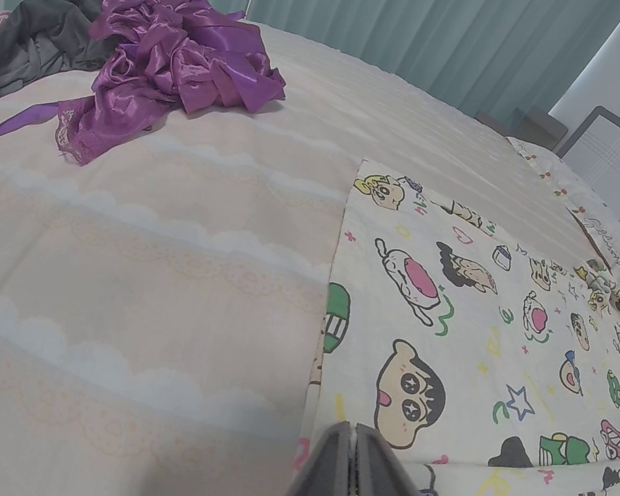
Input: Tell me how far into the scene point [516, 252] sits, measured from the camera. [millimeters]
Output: roughly 237 mm
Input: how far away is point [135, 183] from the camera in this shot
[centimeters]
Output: roughly 15.3 cm
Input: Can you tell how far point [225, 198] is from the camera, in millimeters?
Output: roughly 164 mm
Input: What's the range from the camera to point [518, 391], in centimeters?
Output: roughly 12.5 cm
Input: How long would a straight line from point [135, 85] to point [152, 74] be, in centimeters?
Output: roughly 1.8 cm
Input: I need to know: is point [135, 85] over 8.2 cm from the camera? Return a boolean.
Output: true
